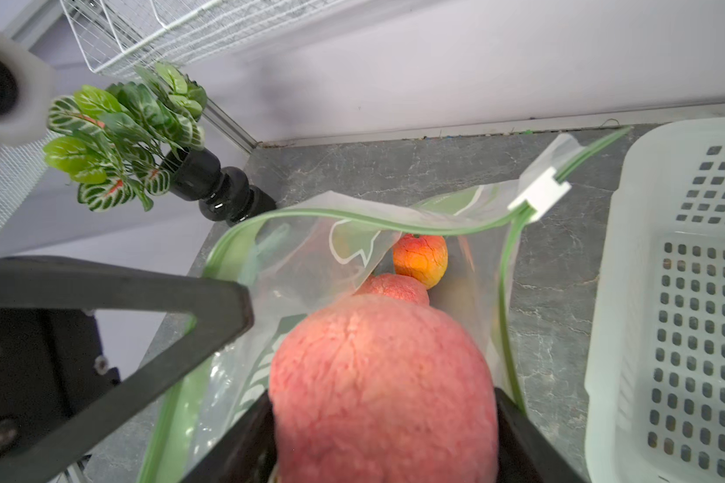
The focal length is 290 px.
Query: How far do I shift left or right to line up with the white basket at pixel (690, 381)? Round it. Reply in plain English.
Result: The lateral move that lines the hand up with the white basket at pixel (690, 381) is 25 cm to the right.
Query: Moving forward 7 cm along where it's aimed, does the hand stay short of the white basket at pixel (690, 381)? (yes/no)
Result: Yes.
